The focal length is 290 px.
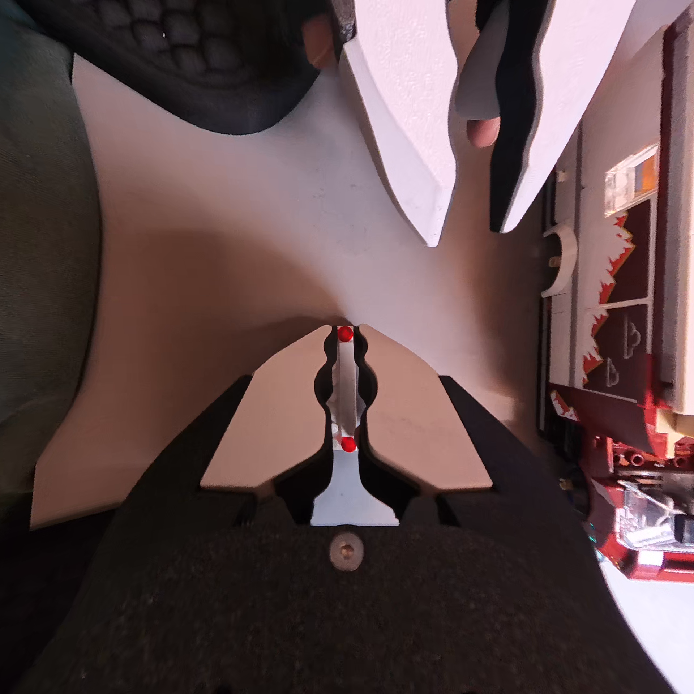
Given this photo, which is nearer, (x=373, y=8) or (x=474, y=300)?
(x=373, y=8)

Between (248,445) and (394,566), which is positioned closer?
(394,566)

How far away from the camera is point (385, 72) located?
6.9cm

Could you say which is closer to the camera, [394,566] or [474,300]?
[394,566]

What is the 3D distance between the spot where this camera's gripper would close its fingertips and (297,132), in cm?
10.6

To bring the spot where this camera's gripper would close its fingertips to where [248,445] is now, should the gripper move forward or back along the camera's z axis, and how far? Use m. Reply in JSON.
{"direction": "back", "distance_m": 0.072}

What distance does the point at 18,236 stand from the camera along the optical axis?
12.8 cm

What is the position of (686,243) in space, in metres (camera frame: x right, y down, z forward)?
(0.091, -0.028, 0.078)

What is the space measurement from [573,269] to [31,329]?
0.782 ft

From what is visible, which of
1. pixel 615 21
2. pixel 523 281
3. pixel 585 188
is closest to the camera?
pixel 615 21

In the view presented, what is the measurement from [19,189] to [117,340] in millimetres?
76

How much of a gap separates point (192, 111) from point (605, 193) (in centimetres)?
18.8

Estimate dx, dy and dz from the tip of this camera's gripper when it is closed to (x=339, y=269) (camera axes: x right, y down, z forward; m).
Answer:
(-0.003, -0.032, 0.008)

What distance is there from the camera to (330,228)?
0.152m

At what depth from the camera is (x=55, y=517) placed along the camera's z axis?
6.57 inches

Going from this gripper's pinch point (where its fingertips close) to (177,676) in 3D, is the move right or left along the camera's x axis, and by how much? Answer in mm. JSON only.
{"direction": "left", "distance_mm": 21}

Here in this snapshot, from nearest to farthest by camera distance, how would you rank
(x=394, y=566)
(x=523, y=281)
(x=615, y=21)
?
1. (x=394, y=566)
2. (x=615, y=21)
3. (x=523, y=281)

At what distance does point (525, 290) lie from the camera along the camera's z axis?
145 millimetres

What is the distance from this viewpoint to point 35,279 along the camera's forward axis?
0.436ft

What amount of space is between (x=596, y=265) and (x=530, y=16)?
79 millimetres

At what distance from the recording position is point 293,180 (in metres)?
0.153

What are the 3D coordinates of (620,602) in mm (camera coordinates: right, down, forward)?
(137, 127, 145)

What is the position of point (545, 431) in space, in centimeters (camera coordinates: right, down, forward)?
(9.5, 4.0, 13.9)

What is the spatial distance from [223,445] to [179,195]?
14.9 centimetres

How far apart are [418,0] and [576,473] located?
0.558 ft

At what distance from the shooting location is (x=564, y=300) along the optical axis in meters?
0.126

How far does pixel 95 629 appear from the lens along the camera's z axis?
4.3cm
